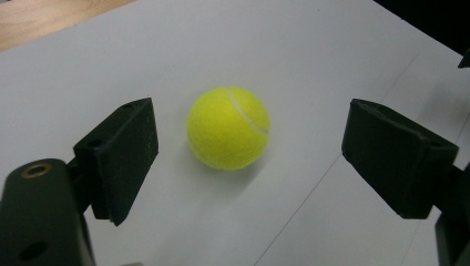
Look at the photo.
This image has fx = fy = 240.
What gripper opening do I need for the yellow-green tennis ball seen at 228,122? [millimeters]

61 millimeters

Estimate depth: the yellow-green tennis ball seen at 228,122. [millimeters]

167 millimeters

